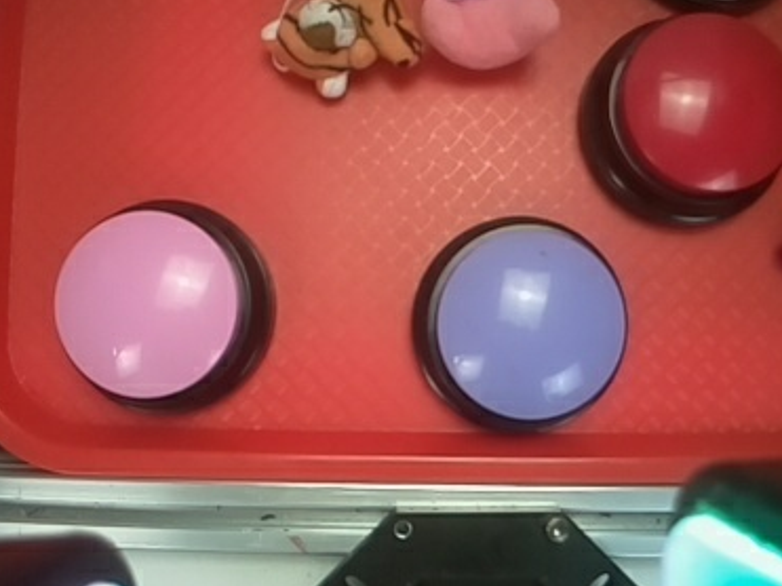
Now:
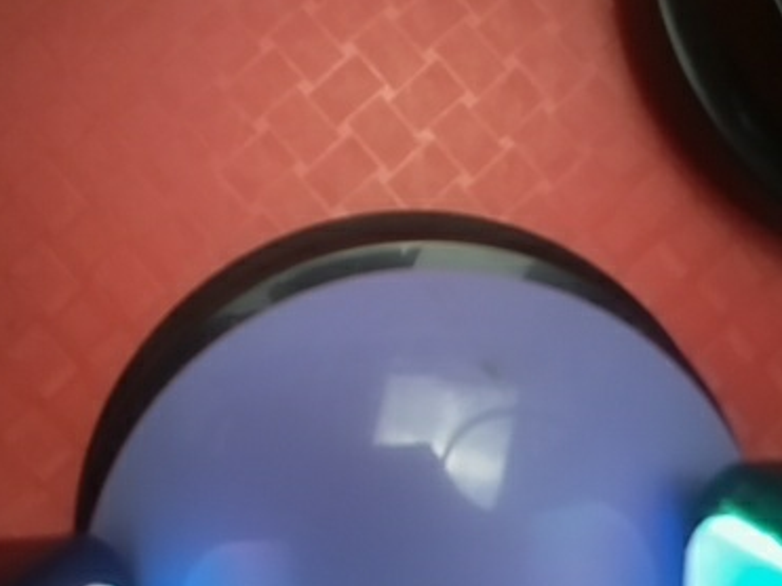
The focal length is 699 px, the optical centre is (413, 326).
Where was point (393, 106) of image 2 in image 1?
[503, 181]
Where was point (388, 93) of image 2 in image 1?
[502, 177]
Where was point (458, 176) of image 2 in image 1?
[527, 204]
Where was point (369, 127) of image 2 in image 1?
[496, 189]
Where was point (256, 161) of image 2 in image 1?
[459, 202]
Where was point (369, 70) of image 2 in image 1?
[495, 170]
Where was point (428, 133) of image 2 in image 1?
[516, 190]
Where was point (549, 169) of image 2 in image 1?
[558, 200]
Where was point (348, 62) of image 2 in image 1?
[488, 167]
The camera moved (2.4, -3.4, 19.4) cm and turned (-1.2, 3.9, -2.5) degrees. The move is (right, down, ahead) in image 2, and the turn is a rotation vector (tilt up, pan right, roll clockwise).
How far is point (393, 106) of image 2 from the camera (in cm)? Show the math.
Same point in image 1: (503, 181)
Lens distortion: small
With the camera's turn undone = (503, 181) rotated by (1.2, -3.9, 2.5) degrees = (462, 170)
Shift in x = 462 − 393 = 69 px
Pixels from centre = 462 − 413 = 49 px
Depth = (focal length × move right − pixels from centre × move ahead) / shift = (699 × 2.4 − 49 × 19.4) / 69 = (1677.6 − 950.6) / 69 = 727 / 69 = 10.5 cm
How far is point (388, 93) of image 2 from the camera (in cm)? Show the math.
Same point in image 1: (502, 177)
Lens distortion: small
With the camera's turn undone = (502, 177) rotated by (1.2, -3.9, 2.5) degrees = (461, 166)
Shift in x = 461 − 388 = 73 px
Pixels from centre = 461 − 413 = 48 px
Depth = (focal length × move right − pixels from centre × move ahead) / shift = (699 × 2.4 − 48 × 19.4) / 73 = (1677.6 − 931.2) / 73 = 746.4 / 73 = 10.2 cm
